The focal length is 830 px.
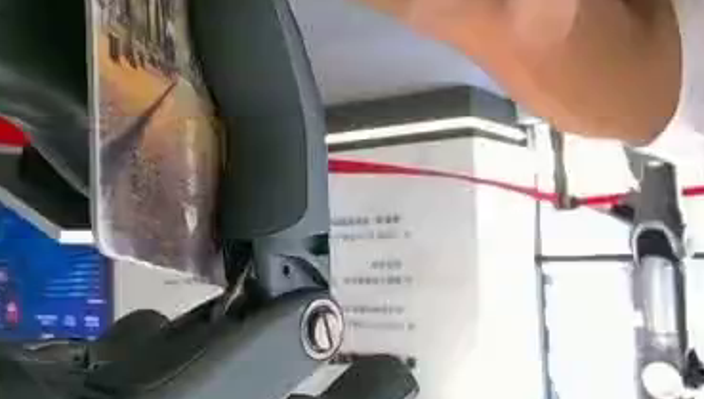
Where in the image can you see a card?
[149, 6]

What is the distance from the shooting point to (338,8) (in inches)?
149.31

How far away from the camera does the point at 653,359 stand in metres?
1.917

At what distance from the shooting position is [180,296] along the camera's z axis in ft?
22.664

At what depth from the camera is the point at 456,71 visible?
5265 mm

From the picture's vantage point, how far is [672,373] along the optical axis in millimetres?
1905

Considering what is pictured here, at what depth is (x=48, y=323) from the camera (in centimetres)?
751.5
